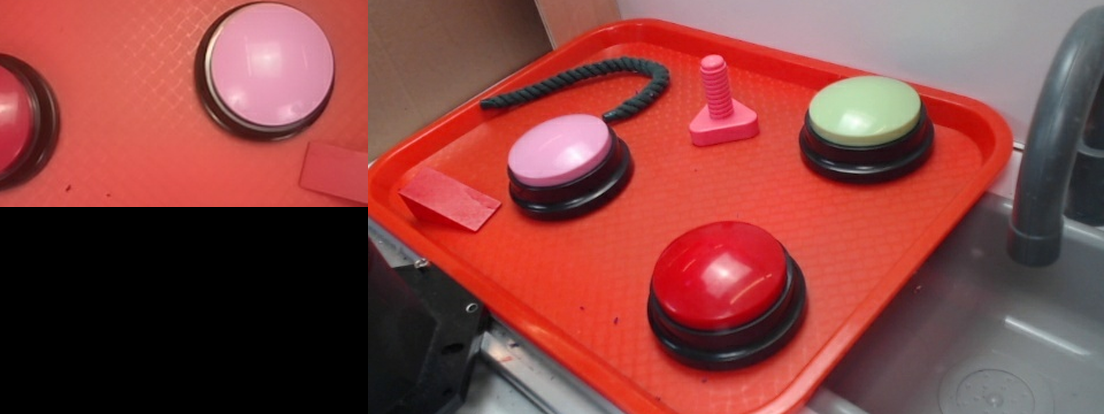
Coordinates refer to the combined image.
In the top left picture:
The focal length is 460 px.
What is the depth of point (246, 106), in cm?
26.8
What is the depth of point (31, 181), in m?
0.29
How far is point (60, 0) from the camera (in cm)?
30.1
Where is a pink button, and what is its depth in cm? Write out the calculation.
Position in the image: (268, 64)
Opposite edges: (226, 19), (315, 109)
Size in pixels = √((315 - 226)² + (109 - 19)²) = 127 px
True size ≈ 7.5 cm
Distance = focal length · true size / size in pixels = 460 · 7.5 / 127 = 27.2 cm
